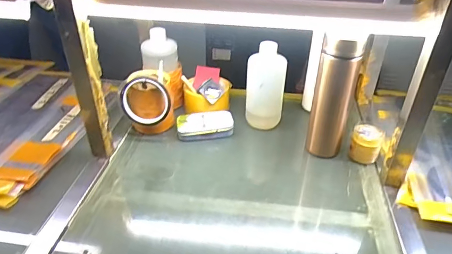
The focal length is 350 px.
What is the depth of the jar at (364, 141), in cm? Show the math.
Edge pixels: (371, 125), (359, 163)
Real span ≈ 7.2 cm
Span in the image = √((371 − 359)² + (163 − 125)²) = 40 px
Distance = focal length × real span ÷ span in the image = 350 × 7.2 ÷ 40 = 63.0 cm
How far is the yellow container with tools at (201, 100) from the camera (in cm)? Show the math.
Edge pixels: (183, 88), (230, 88)
Real span ≈ 10.1 cm
Span in the image = 230 − 183 = 47 px
Distance = focal length × real span ÷ span in the image = 350 × 10.1 ÷ 47 = 75.2 cm
